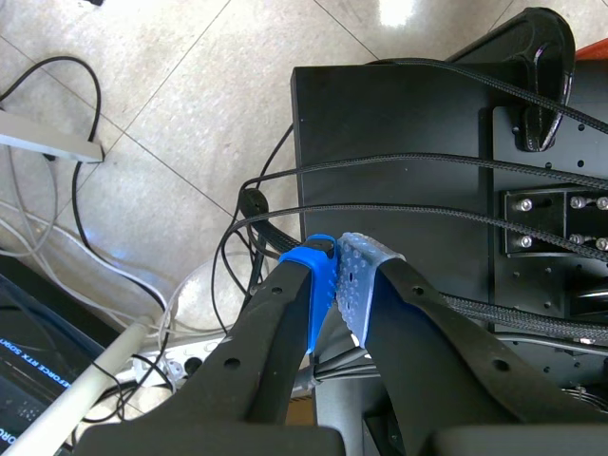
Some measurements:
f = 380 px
| distance from camera to the surface at (x=73, y=299) | 725 mm |
| the surface at (x=367, y=336) depth estimate | 108 mm |
| distance the surface at (x=73, y=299) to the surface at (x=401, y=85) | 727 mm |
| shallower of the surface at (x=186, y=219) and the surface at (x=116, y=370) | The surface at (x=116, y=370) |
| lens-to-surface at (x=185, y=227) distance | 767 mm |
| camera range to the surface at (x=401, y=85) | 295 mm |
| range to the surface at (x=265, y=171) | 775 mm |
| the surface at (x=116, y=370)–the surface at (x=186, y=219) distance | 313 mm |
